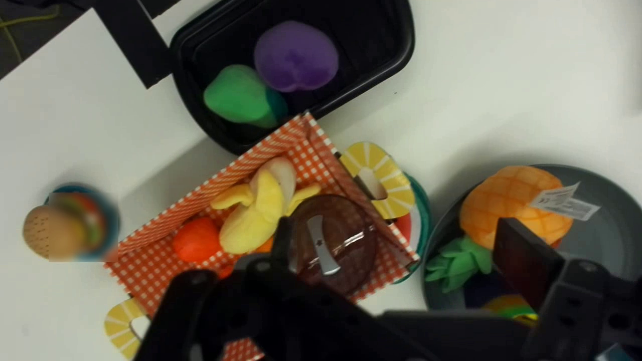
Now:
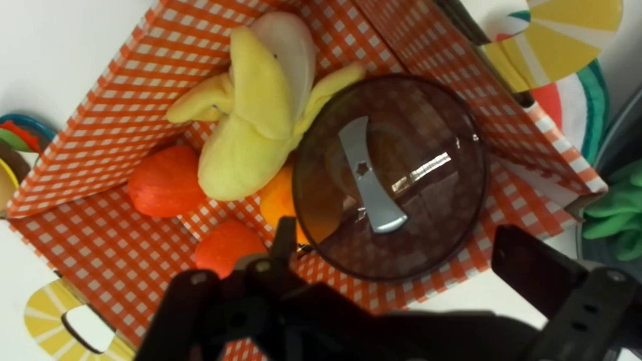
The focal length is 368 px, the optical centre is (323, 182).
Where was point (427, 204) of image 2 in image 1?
[350, 261]
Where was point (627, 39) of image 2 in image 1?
[444, 186]
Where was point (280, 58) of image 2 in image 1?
[281, 184]
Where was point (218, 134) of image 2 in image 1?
[239, 217]
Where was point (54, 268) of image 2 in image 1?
[128, 292]
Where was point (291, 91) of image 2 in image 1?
[284, 199]
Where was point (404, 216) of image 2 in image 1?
[339, 267]
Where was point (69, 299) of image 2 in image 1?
[136, 311]
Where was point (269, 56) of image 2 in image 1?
[276, 183]
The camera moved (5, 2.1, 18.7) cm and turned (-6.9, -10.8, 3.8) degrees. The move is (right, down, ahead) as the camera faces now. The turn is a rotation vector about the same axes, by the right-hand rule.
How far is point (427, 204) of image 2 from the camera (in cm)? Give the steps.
Same point in image 1: (350, 261)
Lens distortion: small
Without the rotation = (350, 261) rotated by (6.9, 10.8, -3.8) degrees = (424, 213)
Parallax in y = 213 - 204 = 9 px, too small to triangulate
Depth ≈ 17.8 cm
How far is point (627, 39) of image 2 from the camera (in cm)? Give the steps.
Same point in image 1: (444, 186)
Lens distortion: small
Without the rotation = (444, 186) rotated by (6.9, 10.8, -3.8) degrees = (527, 129)
Parallax in x = 527 - 627 = -100 px
Pixels from centre = 527 - 323 = 204 px
Depth = (focal length × move right - pixels from centre × move ahead) / parallax = (368 × 5 - 204 × 18.7) / (-100) = (1840 - 3814.8) / (-100) = -1974.8 / (-100) = 19.7 cm
